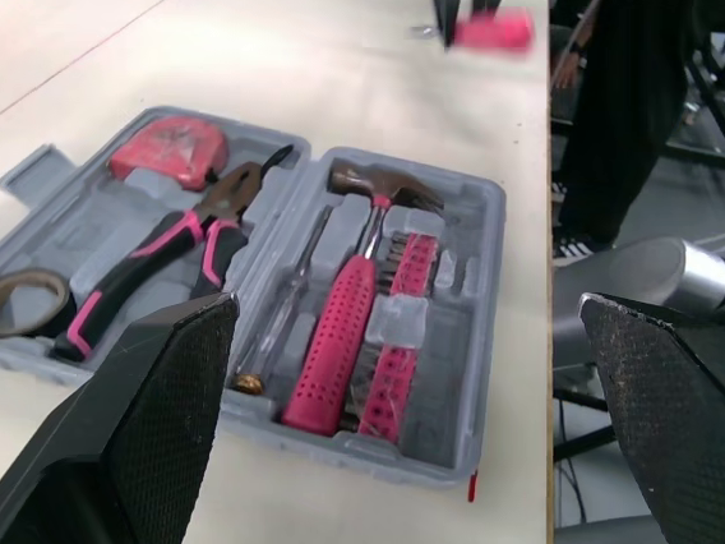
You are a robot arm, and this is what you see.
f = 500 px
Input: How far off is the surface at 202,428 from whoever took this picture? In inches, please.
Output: 3.3
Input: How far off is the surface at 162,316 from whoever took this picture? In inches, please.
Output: 3.2
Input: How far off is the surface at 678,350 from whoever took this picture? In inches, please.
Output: 2.9
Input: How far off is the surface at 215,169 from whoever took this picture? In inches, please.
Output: 12.5
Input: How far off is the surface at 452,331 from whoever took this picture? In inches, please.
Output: 10.2
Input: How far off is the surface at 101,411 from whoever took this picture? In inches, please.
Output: 2.4
